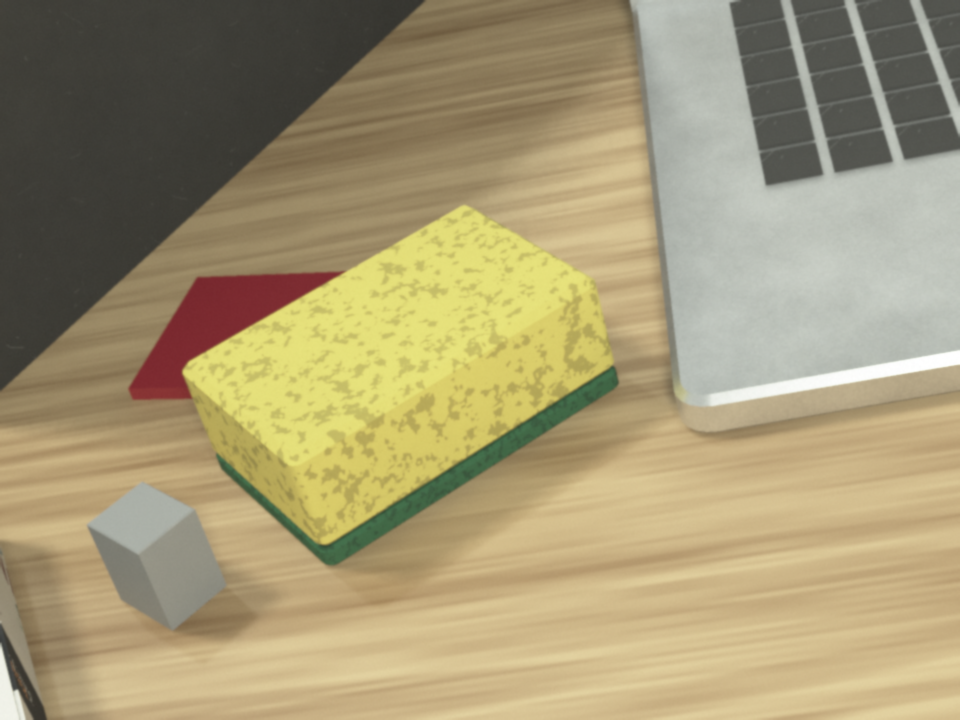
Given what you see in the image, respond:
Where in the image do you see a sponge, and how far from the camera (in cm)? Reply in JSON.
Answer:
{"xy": [402, 380], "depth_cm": 47.0}

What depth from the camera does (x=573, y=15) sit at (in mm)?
679

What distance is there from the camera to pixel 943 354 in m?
0.468

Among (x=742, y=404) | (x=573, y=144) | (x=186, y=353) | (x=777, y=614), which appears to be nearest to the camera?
(x=777, y=614)

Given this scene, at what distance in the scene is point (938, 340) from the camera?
1.551 feet

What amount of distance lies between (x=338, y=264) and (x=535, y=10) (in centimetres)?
15.3

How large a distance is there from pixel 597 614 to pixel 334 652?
0.061 m

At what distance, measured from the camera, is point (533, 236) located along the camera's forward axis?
0.573 m

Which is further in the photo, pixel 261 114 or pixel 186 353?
pixel 261 114

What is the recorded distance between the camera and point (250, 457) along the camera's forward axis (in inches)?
19.02

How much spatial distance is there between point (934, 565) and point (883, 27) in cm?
22.4

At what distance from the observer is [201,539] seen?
0.468m

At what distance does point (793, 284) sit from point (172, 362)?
0.576ft

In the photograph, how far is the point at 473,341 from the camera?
0.476 metres

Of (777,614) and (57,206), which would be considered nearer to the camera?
(777,614)

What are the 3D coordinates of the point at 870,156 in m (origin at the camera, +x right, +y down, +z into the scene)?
(0.107, -0.056, 0.542)

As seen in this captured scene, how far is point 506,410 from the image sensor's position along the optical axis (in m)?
0.487

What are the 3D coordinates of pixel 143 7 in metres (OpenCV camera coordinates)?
(-0.102, -0.106, 0.596)
